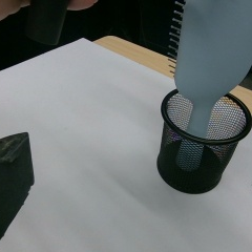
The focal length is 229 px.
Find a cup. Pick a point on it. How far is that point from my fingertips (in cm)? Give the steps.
Where the fingertips would meet: at (140, 139), depth ≈ 11.2 cm
Cup: at (204, 150), depth ≈ 21.7 cm
Ahead = object depth - fingertip depth = 21.7 - 11.2 = 10.5 cm
Right of the fingertips ≈ 6.9 cm
Down from the fingertips ≈ 1.7 cm
Straight-line distance = sqrt(ahead^2 + right^2 + down^2) = sqrt(10.5^2 + 6.9^2 + 1.7^2) = 12.7 cm
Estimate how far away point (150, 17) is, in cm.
146.2
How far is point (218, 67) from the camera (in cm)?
18.0
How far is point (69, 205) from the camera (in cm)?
26.8
